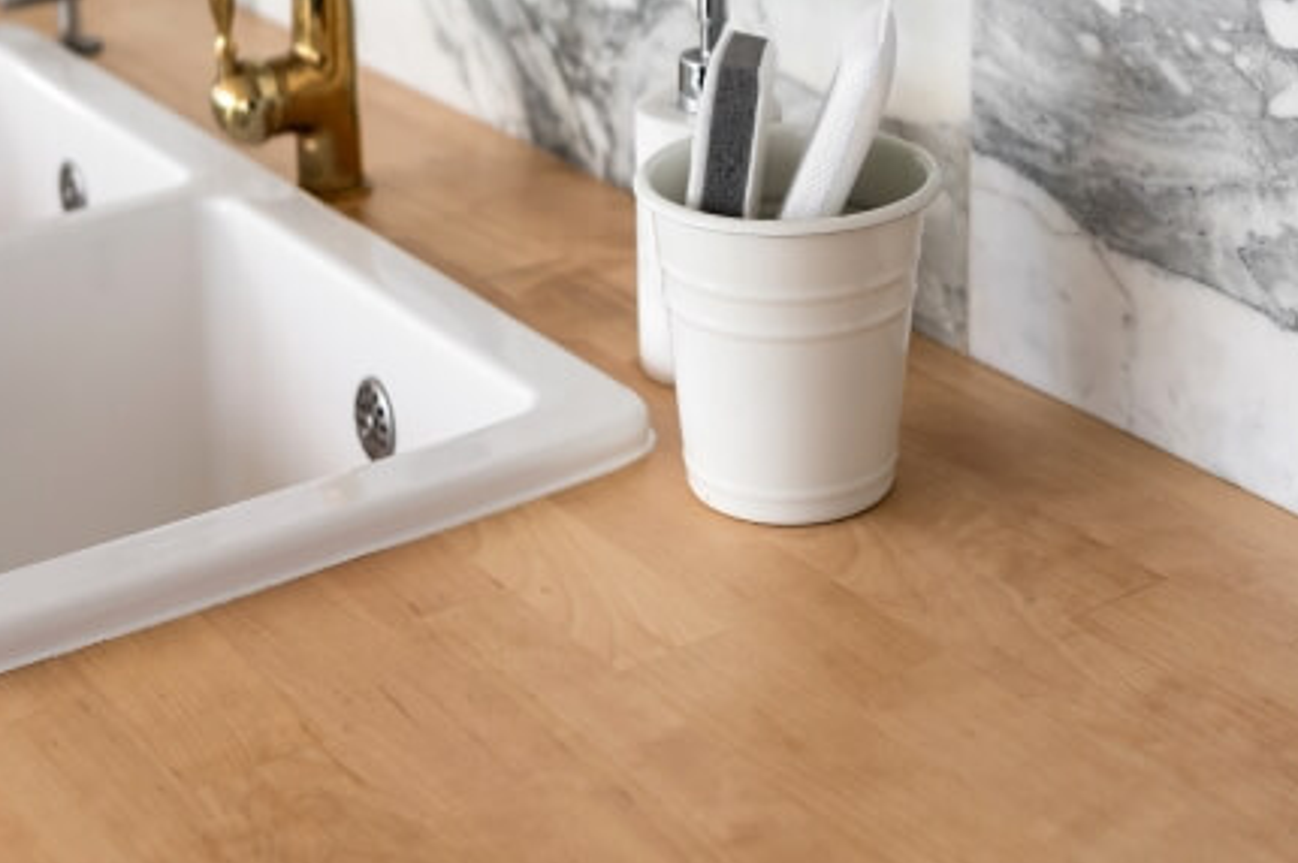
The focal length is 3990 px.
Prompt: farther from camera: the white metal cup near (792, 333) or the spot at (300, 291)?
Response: spot at (300, 291)

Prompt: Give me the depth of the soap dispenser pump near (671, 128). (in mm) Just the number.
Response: 1726

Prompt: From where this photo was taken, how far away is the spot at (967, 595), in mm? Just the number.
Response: 1567

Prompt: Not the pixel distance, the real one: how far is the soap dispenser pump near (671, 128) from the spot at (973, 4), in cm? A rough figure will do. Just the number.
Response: 14

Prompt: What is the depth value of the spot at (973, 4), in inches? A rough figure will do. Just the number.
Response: 67

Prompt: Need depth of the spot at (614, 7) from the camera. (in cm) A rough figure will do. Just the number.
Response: 198

